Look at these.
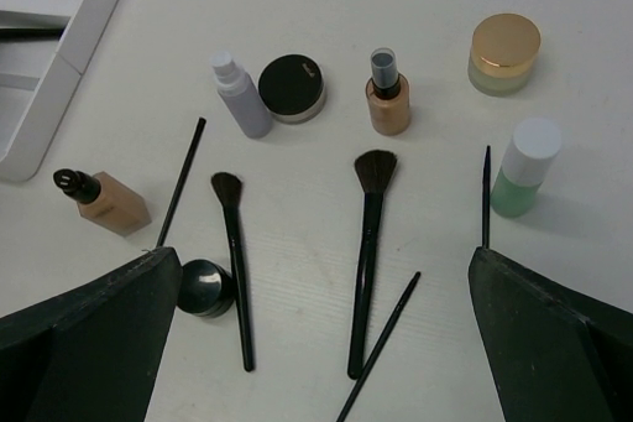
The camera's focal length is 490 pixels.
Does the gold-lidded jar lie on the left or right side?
right

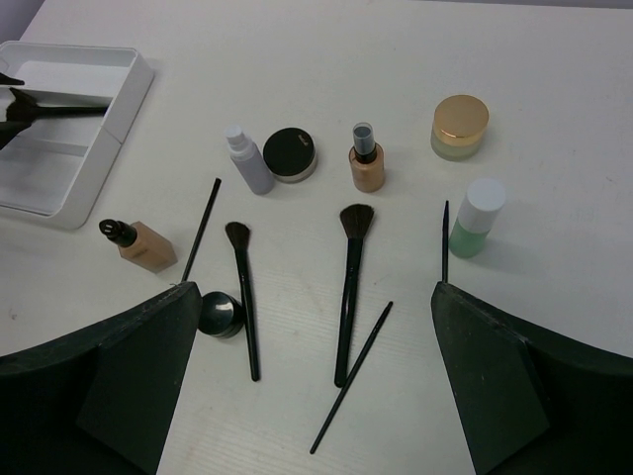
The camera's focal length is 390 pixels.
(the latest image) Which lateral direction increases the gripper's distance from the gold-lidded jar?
left

